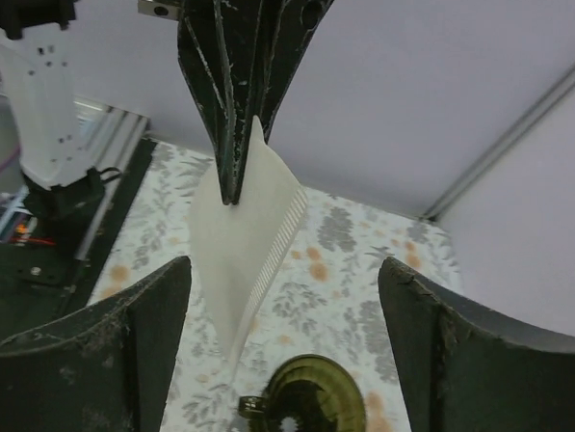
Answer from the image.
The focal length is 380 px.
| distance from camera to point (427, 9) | 0.614 metres. |
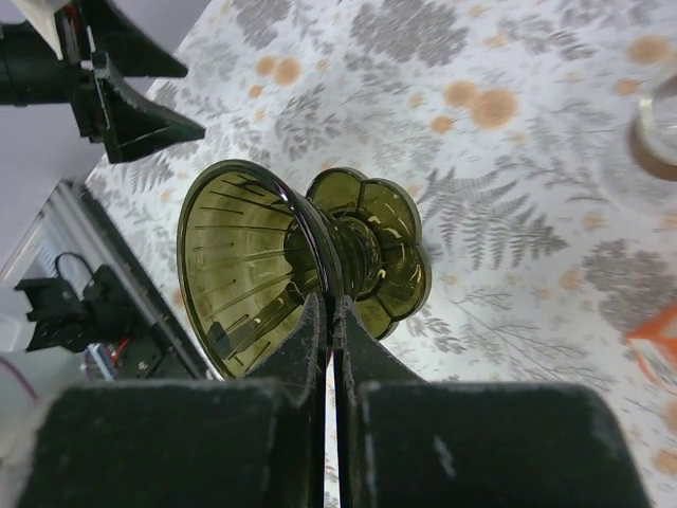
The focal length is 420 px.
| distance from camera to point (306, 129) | 0.538 metres. |
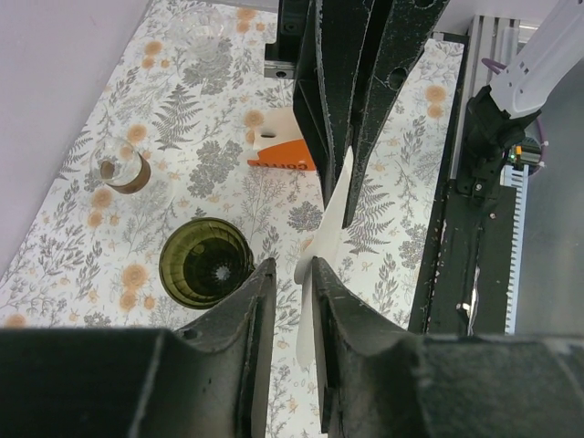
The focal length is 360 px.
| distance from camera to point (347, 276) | 0.593 metres. |
